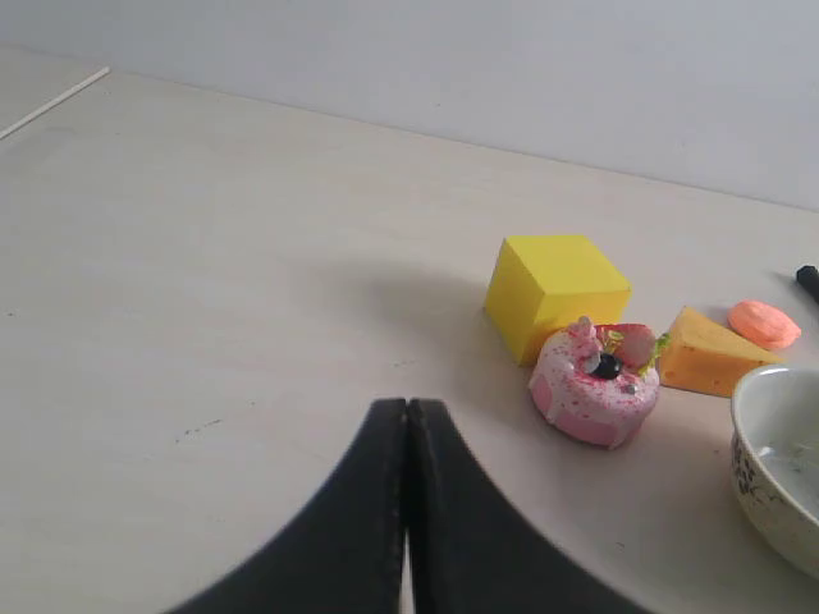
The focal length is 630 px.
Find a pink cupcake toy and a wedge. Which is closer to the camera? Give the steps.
Pink cupcake toy: at (595, 380), depth ≈ 33.0 cm
Wedge: at (713, 353), depth ≈ 38.6 cm
Depths: 33.0 < 38.6
Closer to the camera: pink cupcake toy
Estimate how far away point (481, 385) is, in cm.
37.6
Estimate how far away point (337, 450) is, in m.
0.330
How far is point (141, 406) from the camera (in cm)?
32.9
